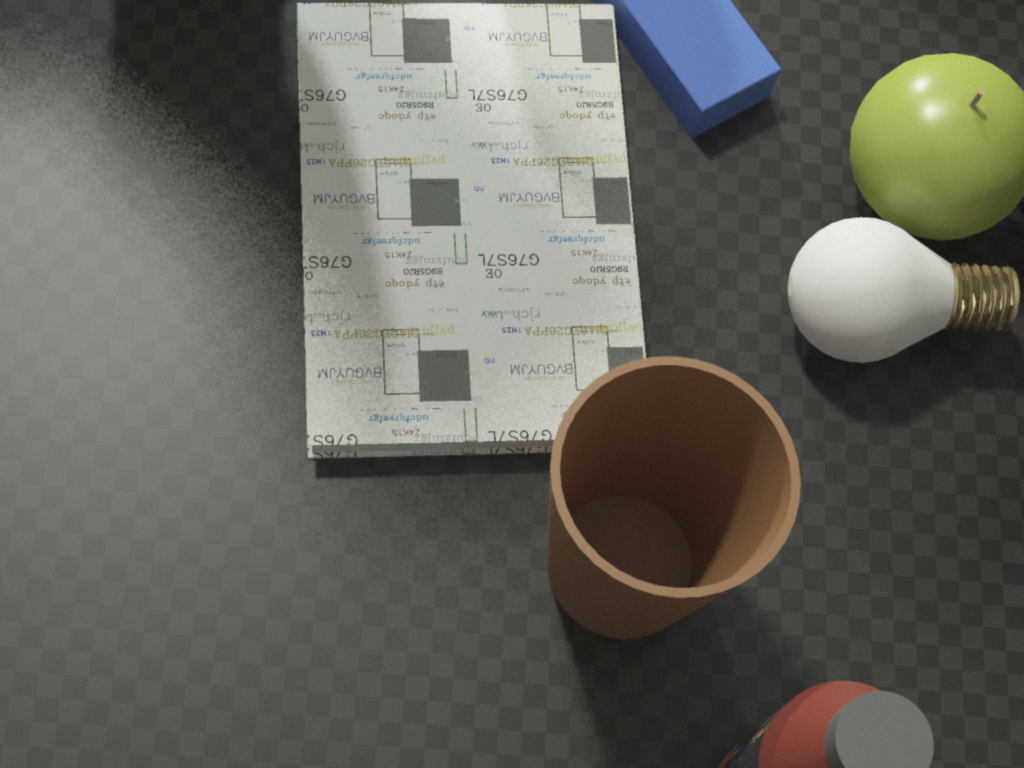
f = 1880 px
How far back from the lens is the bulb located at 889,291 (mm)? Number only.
696
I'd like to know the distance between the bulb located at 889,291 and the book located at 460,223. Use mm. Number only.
166
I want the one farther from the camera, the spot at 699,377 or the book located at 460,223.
book located at 460,223
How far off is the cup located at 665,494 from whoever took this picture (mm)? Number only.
698
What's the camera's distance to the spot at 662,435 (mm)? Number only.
662
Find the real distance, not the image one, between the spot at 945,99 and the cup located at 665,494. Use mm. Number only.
184
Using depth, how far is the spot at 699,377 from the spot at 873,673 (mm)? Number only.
152
